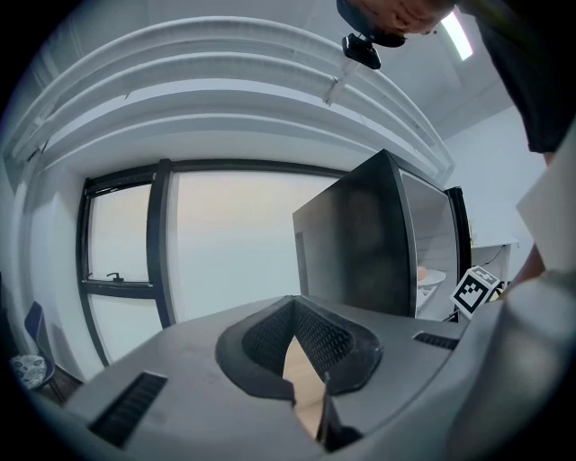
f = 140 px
So how far is the point at (289, 290) from the point at (398, 153), in inches? Return JSON. Answer: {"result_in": 71.6}
So how far is the point at (278, 252) from the point at (356, 224), in inches? Return JSON. Answer: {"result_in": 31.2}
So how far is the point at (223, 131) from the point at (237, 283), in inches? Return JSON. Answer: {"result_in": 36.7}
Guess how far the point at (237, 283) is from the lens. Use inches. Return JSON. Answer: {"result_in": 32.7}
farther from camera: the point at (356, 224) than the point at (223, 131)? Return JSON. Answer: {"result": false}
Which is closer: the point at (224, 300), the point at (289, 290)? Return JSON. Answer: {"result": "point at (224, 300)"}
